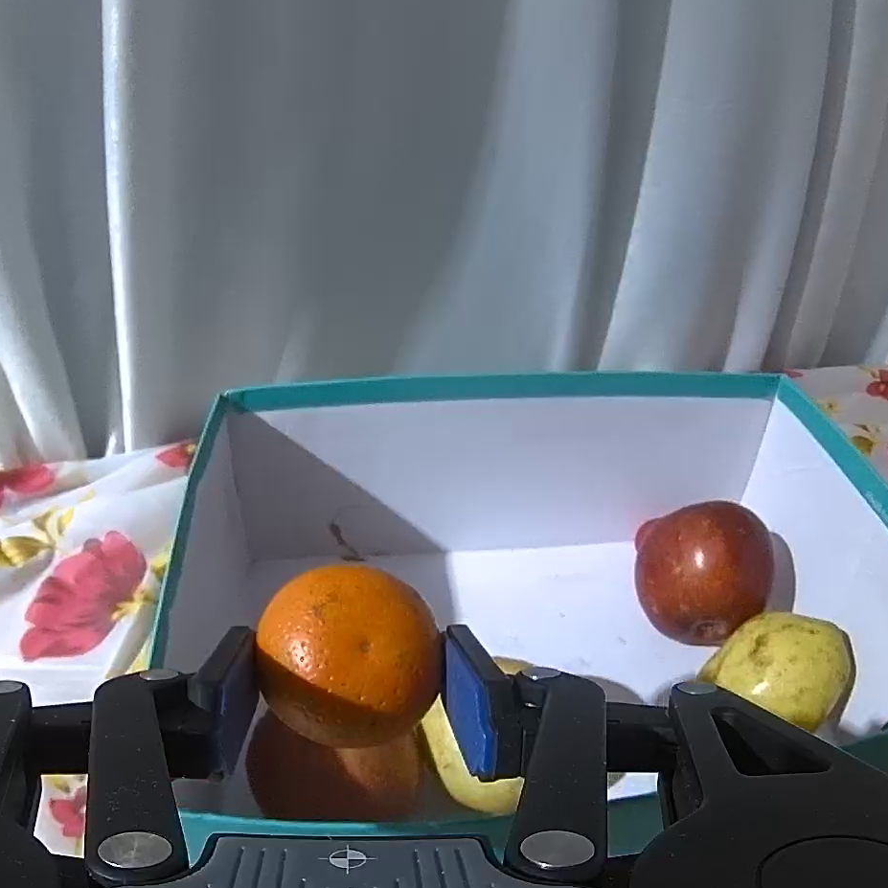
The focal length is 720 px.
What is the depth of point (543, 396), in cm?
32.6
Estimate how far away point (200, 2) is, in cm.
29.6
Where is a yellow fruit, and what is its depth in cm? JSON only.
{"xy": [792, 664], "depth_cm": 24.1}
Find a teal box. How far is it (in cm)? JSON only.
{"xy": [505, 495], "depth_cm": 36.0}
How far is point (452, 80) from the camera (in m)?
0.372
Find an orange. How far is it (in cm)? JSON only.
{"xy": [351, 668], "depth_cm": 12.4}
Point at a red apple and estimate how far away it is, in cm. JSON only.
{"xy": [702, 560], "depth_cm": 28.5}
